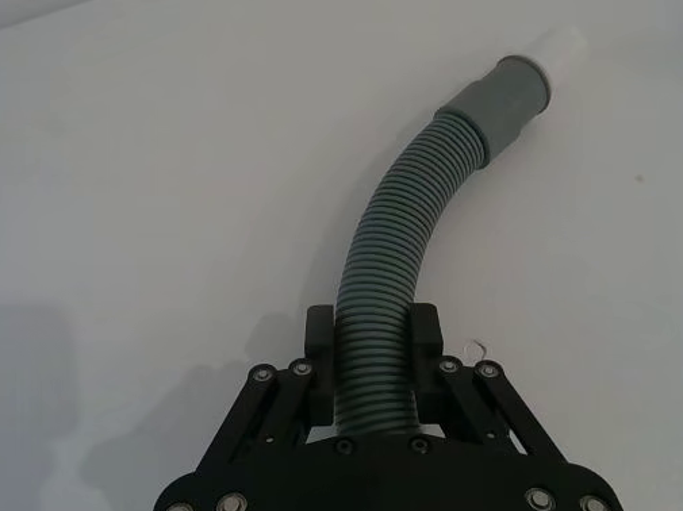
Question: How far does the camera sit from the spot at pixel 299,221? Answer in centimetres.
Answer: 17.9 cm.

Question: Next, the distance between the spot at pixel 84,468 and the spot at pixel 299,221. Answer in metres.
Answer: 0.096 m.

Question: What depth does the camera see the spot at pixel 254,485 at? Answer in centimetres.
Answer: 9.4 cm.

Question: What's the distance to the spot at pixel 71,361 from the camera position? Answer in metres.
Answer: 0.158 m.

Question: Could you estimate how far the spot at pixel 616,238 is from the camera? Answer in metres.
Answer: 0.175 m.

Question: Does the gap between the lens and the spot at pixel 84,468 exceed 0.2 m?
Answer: No.

